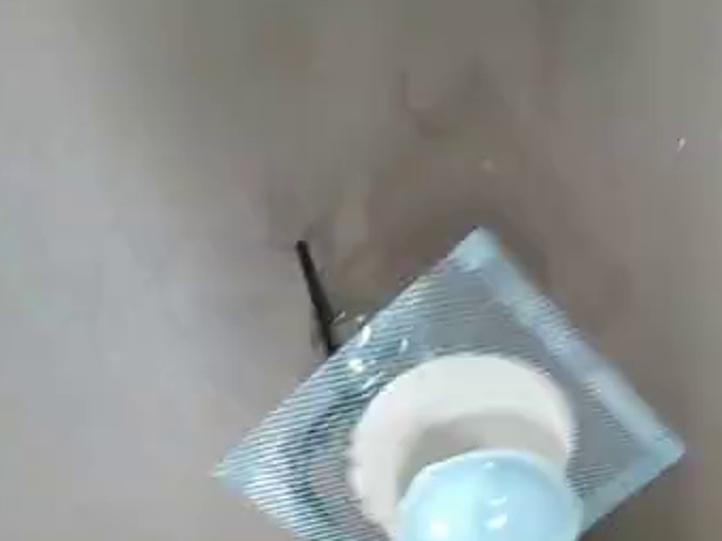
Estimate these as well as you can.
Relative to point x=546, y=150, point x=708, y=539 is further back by 7.8cm.
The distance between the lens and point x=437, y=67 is 38.6cm.
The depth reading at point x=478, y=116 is 39.4cm.
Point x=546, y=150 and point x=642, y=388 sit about 14.6cm from each other.
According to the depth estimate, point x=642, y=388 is 44.4cm from the camera.
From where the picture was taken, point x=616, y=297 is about 42.7cm away.
